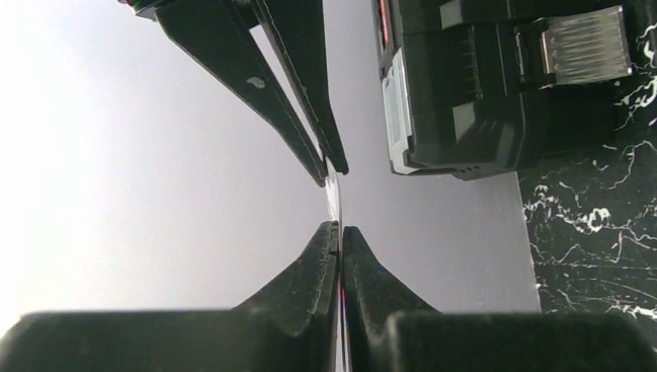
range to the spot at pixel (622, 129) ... 416 mm
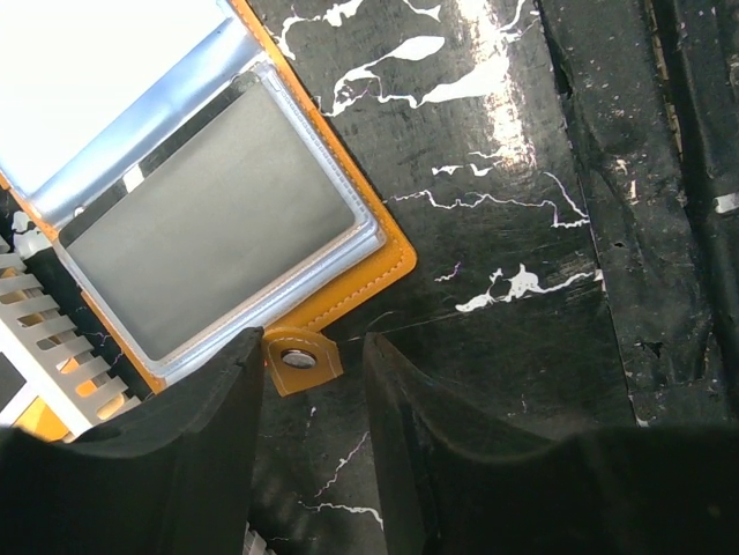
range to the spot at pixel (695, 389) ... 170 mm
